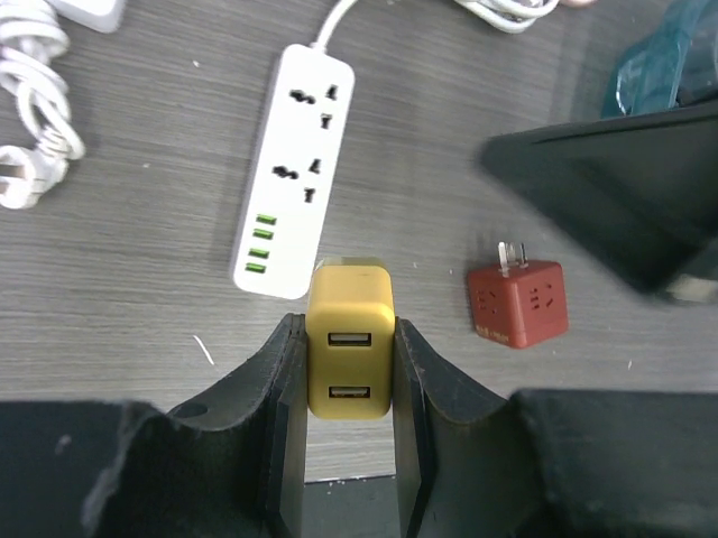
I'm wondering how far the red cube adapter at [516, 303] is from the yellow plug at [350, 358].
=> About 23.0 cm apart.
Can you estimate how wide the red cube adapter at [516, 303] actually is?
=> It measures about 7.4 cm.
